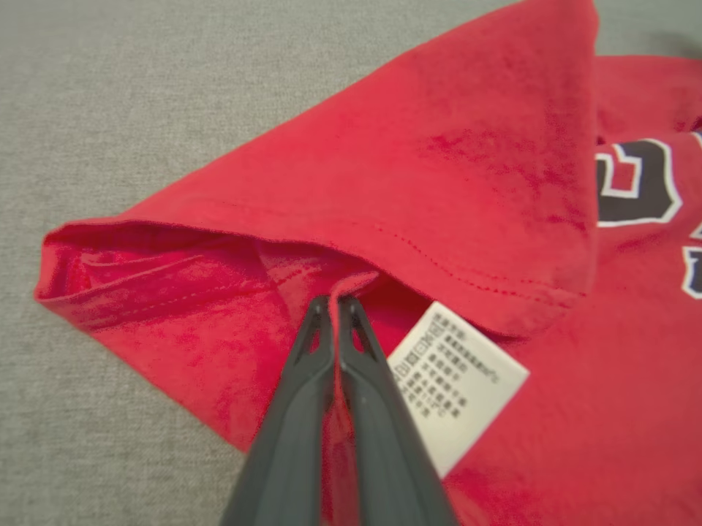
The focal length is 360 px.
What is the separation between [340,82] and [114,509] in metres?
0.18

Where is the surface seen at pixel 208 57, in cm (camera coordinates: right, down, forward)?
(-7.4, -10.6, 17.7)

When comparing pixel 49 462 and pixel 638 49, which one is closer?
pixel 49 462

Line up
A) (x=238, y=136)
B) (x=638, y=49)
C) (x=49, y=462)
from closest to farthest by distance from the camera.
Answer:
(x=49, y=462)
(x=238, y=136)
(x=638, y=49)

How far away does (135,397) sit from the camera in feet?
0.35

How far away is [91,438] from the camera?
101 millimetres

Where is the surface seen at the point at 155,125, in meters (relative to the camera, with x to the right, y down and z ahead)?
(-0.086, -0.061, 0.153)

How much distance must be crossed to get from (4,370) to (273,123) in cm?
13.1

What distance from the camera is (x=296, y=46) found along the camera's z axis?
0.18 meters

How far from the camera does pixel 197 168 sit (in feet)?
0.47

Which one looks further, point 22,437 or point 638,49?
point 638,49

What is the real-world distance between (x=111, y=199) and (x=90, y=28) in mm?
129

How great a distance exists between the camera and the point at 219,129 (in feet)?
0.50

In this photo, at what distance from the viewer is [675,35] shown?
0.739 feet

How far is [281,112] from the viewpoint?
0.16m

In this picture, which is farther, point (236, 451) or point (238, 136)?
point (238, 136)

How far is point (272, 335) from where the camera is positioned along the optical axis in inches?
4.49

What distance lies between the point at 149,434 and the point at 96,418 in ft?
0.06

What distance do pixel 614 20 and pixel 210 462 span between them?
1.065ft

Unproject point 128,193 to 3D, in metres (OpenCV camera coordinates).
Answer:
(-0.087, -0.027, 0.136)

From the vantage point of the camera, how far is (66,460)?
0.10 meters

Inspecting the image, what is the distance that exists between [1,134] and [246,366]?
0.513ft

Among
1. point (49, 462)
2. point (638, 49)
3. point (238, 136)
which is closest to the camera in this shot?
point (49, 462)
